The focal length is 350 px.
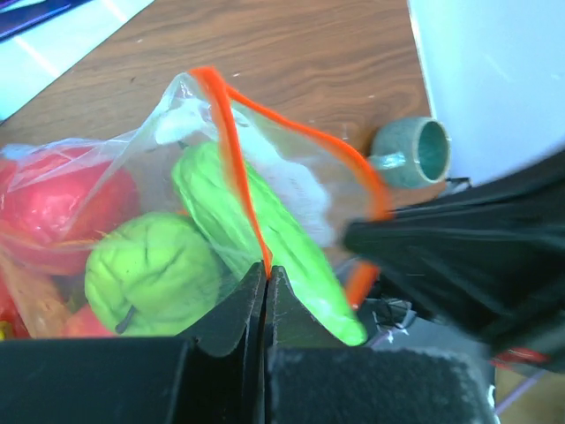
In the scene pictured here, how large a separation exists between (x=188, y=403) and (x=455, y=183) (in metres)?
0.746

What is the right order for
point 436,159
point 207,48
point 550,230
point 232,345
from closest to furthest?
point 232,345 < point 550,230 < point 207,48 < point 436,159

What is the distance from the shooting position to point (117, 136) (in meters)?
0.328

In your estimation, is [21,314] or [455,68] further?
[455,68]

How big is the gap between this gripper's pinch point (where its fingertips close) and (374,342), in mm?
463

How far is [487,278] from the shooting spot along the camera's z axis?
141 mm

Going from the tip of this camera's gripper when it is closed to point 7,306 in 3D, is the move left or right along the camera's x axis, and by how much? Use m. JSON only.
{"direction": "left", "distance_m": 0.217}

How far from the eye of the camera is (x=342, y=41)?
0.489 m

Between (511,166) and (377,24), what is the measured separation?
35.4 centimetres

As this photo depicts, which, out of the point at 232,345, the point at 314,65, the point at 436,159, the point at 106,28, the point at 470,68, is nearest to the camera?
the point at 232,345

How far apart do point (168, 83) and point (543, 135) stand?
1.925 feet

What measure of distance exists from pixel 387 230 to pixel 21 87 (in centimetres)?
31.6

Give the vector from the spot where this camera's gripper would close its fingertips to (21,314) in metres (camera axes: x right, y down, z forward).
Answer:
(-0.206, 0.056, 0.125)

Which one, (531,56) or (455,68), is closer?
(531,56)

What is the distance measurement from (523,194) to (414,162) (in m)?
0.347

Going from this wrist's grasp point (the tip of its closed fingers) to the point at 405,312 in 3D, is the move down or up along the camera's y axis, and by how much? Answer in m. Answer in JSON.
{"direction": "down", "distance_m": 0.138}

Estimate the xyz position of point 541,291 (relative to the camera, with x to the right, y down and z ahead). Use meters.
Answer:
(0.094, 0.028, 0.127)

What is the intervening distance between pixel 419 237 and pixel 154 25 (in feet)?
1.109

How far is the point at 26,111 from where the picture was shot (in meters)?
0.287

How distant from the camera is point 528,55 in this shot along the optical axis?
0.534 meters

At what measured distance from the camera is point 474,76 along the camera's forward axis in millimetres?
604

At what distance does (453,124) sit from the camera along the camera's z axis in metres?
0.671

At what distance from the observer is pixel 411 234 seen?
0.493ft

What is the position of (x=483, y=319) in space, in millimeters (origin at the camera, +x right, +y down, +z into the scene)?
(86, 46, 149)

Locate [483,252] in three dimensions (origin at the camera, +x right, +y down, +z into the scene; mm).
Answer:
(77, 15, 134)

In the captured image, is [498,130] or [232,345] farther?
[498,130]

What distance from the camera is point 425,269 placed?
157 mm
